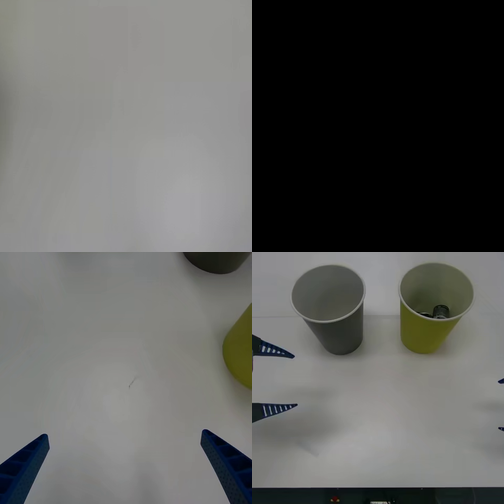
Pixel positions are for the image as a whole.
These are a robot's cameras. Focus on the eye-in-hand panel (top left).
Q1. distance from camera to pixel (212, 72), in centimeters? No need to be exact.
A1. 40 cm

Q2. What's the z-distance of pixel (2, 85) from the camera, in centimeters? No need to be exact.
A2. 44 cm

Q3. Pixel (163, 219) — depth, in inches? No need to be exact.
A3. 15 in

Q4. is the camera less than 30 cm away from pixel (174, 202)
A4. No

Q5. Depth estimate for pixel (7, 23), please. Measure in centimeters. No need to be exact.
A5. 46 cm

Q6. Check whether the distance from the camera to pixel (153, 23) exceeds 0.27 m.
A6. Yes

